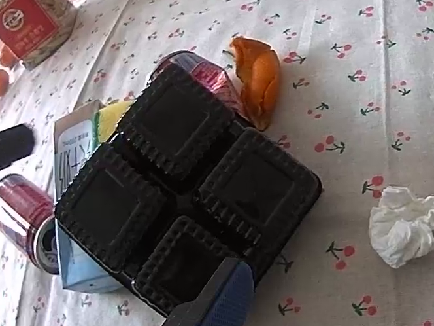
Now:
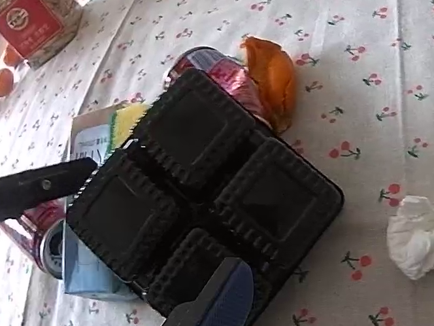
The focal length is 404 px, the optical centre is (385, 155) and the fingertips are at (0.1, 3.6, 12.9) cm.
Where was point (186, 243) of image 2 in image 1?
[172, 231]
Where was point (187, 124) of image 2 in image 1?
[169, 117]
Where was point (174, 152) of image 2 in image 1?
[159, 143]
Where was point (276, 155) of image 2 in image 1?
[256, 144]
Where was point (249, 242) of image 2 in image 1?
[232, 228]
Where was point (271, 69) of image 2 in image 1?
[256, 67]
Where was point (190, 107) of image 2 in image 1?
[172, 101]
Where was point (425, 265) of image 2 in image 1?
[405, 254]
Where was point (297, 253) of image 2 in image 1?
[279, 238]
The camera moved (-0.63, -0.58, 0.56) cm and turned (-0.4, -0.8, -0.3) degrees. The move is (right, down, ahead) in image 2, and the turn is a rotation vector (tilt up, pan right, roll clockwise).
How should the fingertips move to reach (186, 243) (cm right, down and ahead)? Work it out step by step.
Match in image 1: (172, 231)
Lens distortion: large, but it mostly cancels out here
With the camera's turn undone = (172, 231) rotated by (0.4, 0.8, 0.3) degrees = (179, 226)
Shift in y = 226 - 243 = -17 px
Pixels from centre = 226 - 155 = 71 px
Depth = (focal length × move down - pixels from centre × move ahead) / shift = (404 × (-0.58) - 71 × 0.56) / (-17) = (-234.32 - 39.76) / (-17) = -274.08 / (-17) = 16.1 cm
Right of the camera ≈ -8.8 cm
Down from the camera ≈ 3.9 cm
Offset = (right, down, depth) - fingertips = (-8.8, 3.9, 16.1) - (0.1, 3.6, 12.9) = (-8.9, 0.3, 3.2) cm
Would the fingertips close on that exact spot? no
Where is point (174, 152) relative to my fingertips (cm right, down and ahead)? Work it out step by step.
Match in image 1: (159, 143)
Lens distortion: large, but it mostly cancels out here
With the camera's turn undone = (159, 143) rotated by (0.4, 0.8, 0.3) degrees = (166, 139)
Shift in y = 139 - 152 = -13 px
Pixels from centre = 139 - 155 = -16 px
Depth = (focal length × move down - pixels from centre × move ahead) / shift = (404 × (-0.58) - (-16) × 0.56) / (-13) = (-234.32 - (-8.96)) / (-13) = -225.36 / (-13) = 17.3 cm
Right of the camera ≈ -10.0 cm
Down from the camera ≈ -0.2 cm
Offset = (right, down, depth) - fingertips = (-10.0, -0.2, 17.3) - (0.1, 3.6, 12.9) = (-10.1, -3.8, 4.4) cm
Would the fingertips close on that exact spot? no
